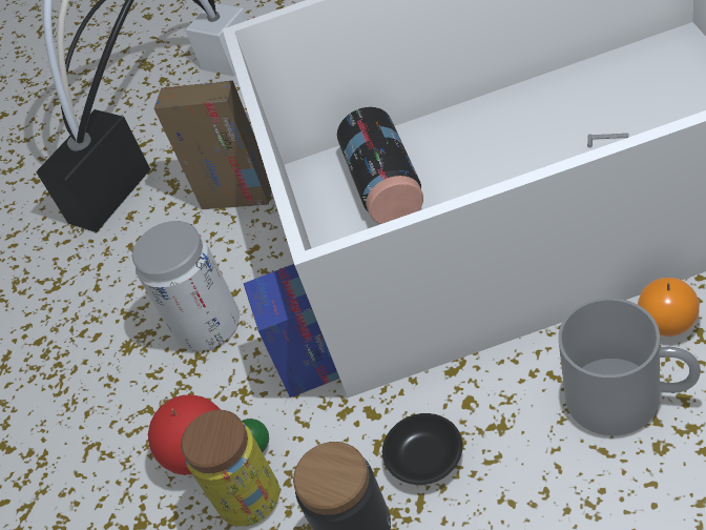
[request] Of the two, the spot at pixel [325, 457] and the box near [214, 144], which is closest to the camera?
(A) the spot at pixel [325, 457]
(B) the box near [214, 144]
[reply] A
[request] What depth would a depth sensor at the camera report for the jar near [379, 165]?
(A) 189.0 cm
(B) 49.2 cm
(C) 77.0 cm
(D) 120.6 cm
[reply] D
[request] how far the spot at pixel [331, 473] from the box near [214, 144]
(A) 72.9 cm
(B) 49.0 cm
[reply] B
